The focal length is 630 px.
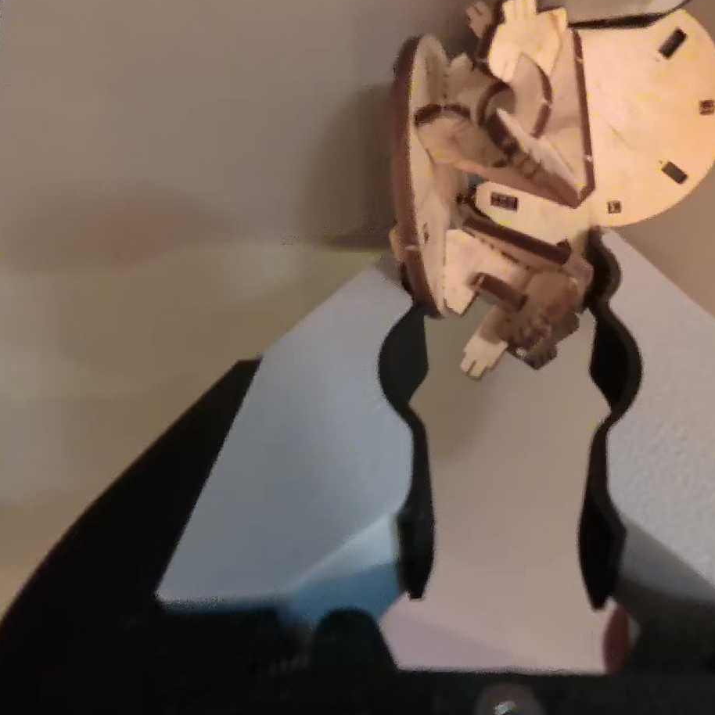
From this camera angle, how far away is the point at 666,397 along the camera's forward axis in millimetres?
80

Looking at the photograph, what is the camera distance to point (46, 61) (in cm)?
16.8

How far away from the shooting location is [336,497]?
3.06 inches

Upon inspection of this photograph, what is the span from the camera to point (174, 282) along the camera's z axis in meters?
0.20

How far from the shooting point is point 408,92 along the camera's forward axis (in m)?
0.09

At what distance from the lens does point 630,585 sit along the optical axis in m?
0.07

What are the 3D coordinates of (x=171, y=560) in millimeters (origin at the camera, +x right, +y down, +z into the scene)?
(-17, 20, 75)

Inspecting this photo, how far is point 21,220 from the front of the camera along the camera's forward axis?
200 mm

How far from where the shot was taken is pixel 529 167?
0.305 feet

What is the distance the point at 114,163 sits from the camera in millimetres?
180
